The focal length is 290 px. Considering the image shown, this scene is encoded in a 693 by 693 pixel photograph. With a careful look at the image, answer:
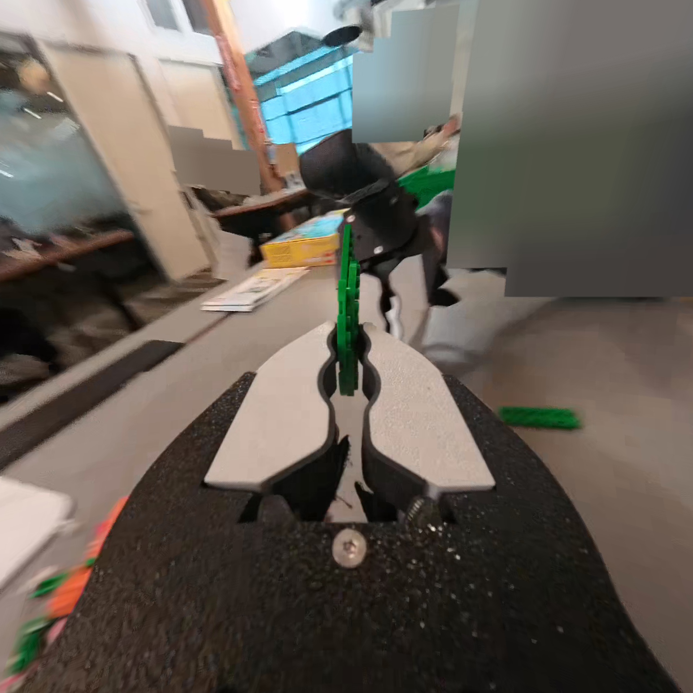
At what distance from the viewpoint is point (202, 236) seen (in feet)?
9.069

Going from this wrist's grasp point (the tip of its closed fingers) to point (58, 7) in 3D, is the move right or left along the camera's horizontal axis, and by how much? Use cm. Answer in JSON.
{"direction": "left", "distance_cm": 271.4}

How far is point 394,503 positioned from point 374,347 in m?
0.052

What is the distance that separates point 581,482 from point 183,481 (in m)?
0.217

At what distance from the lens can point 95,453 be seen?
0.289 metres

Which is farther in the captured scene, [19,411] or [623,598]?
[19,411]

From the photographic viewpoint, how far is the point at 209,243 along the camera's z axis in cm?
436.0

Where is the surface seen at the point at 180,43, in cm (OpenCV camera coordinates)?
(-212.6, -387.1, 371.9)

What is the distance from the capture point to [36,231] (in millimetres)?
2761

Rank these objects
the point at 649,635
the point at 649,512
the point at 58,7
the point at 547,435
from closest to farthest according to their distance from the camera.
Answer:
the point at 649,635
the point at 649,512
the point at 547,435
the point at 58,7

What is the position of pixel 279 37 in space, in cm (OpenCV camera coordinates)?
(-88.4, -406.1, 381.9)

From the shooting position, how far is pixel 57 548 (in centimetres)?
21.1

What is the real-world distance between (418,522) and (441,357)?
0.262 meters

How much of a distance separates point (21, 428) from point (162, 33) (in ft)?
17.582

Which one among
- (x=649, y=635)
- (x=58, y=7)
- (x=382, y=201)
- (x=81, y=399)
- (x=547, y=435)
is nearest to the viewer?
(x=649, y=635)

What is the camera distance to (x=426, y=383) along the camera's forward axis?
91mm

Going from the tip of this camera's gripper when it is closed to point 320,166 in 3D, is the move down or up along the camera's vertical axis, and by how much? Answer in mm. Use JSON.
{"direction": "up", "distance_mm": 104}

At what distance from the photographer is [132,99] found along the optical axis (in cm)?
336.3

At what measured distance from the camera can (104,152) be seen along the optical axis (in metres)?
3.174

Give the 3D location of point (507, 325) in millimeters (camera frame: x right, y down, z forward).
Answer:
(180, -24, 325)

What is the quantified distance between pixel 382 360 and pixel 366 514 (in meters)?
0.134

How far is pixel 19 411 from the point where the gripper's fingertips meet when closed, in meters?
0.519

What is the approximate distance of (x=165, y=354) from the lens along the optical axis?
17.61 inches

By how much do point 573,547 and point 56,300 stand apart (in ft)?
13.638

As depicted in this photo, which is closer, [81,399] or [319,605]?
[319,605]

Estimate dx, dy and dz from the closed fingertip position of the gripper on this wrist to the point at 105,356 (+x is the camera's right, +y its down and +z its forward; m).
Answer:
(-0.406, 0.027, 0.347)

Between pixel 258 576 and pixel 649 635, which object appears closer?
pixel 258 576
